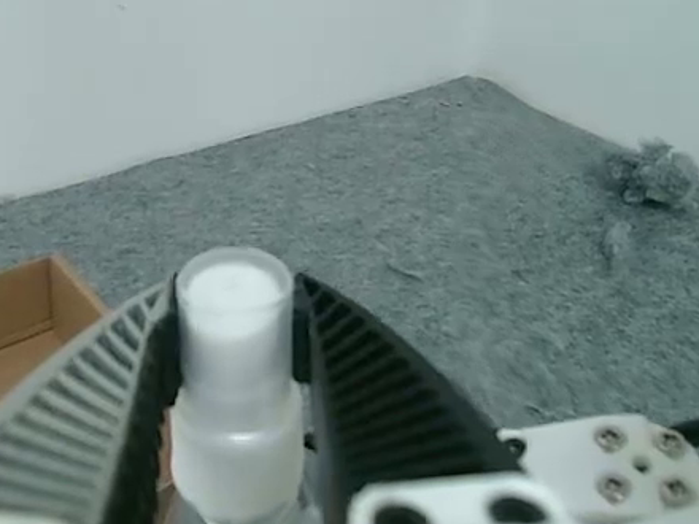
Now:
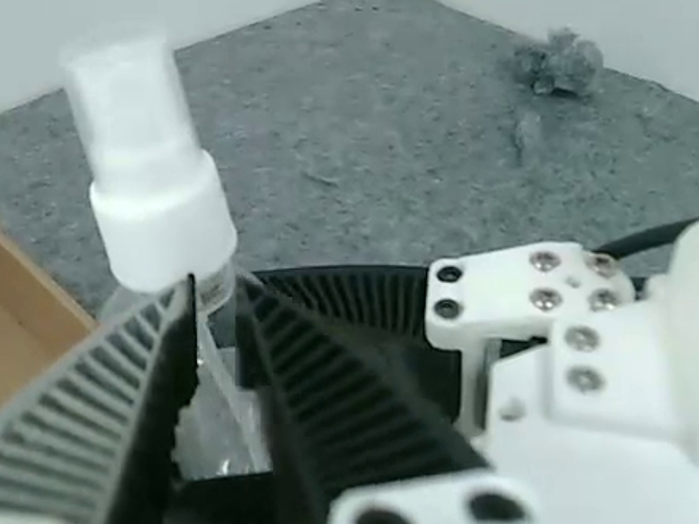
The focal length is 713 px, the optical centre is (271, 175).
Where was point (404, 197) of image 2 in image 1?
[487, 297]
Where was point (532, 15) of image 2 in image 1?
[623, 123]
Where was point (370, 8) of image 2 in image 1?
[455, 105]
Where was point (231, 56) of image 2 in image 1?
[316, 141]
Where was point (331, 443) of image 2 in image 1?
on the gripper
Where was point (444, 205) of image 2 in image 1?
[528, 309]
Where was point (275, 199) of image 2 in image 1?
[355, 286]
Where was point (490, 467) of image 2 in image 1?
on the gripper
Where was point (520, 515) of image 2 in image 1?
on the gripper
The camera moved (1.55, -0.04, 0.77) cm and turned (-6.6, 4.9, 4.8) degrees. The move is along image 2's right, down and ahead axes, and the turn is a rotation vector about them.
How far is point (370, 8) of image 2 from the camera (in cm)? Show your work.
Match in image 1: (455, 105)
Lens distortion: small
With the camera's turn undone = (455, 105) rotated by (6.6, -4.9, -4.8) degrees = (384, 10)
Parallax in x = 384 - 370 = 14 px
Pixels from centre = 384 - 271 = 113 px
Depth = (focal length · move right - pixels from centre · move ahead) / parallax = (713 · 1.55 - 113 · 0.77) / 14 = (1105.15 - 87.01) / 14 = 1018.14 / 14 = 72.7 cm
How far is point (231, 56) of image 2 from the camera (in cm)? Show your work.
Match in image 1: (316, 141)
Lens distortion: small
With the camera's turn undone = (316, 141) rotated by (6.6, -4.9, -4.8) degrees = (249, 57)
Parallax in x = 249 - 231 = 18 px
Pixels from centre = 249 - 271 = -22 px
Depth = (focal length · move right - pixels from centre · move ahead) / parallax = (713 · 1.55 - (-22) · 0.77) / 18 = (1105.15 - (-16.94)) / 18 = 1122.09 / 18 = 62.3 cm
